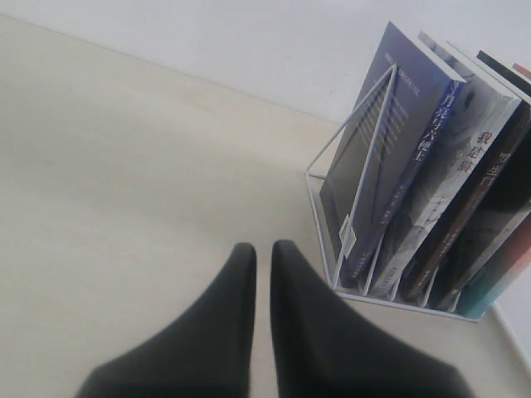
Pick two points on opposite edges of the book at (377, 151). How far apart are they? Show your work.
True size ~ 20.9 cm
Edges: (332, 245), (428, 50)
Apparent size = sqrt((428 - 332)**2 + (245 - 50)**2) = 217 px
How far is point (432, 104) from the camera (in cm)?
30.6
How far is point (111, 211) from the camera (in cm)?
38.0
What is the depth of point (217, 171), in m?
0.482
